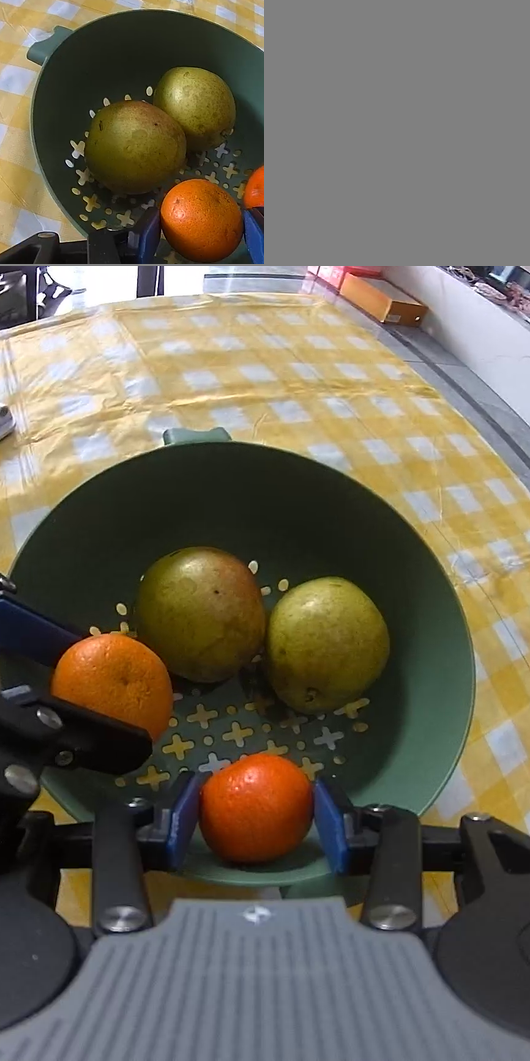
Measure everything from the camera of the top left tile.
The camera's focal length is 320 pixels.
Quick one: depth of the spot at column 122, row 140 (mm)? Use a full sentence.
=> Relative to the camera, the spot at column 122, row 140 sits at a depth of 191 millimeters.
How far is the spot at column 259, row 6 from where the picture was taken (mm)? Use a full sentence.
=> The z-distance from the camera to the spot at column 259, row 6 is 442 millimeters.
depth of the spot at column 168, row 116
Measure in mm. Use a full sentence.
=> The depth of the spot at column 168, row 116 is 209 millimeters.
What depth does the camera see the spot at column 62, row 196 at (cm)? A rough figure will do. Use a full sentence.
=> The spot at column 62, row 196 is at a depth of 15 centimeters.
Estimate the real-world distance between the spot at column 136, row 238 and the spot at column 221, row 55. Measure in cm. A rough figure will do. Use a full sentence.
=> Taking depth into account, the spot at column 136, row 238 and the spot at column 221, row 55 are 18 centimeters apart.
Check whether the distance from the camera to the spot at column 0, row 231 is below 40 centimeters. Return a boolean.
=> true
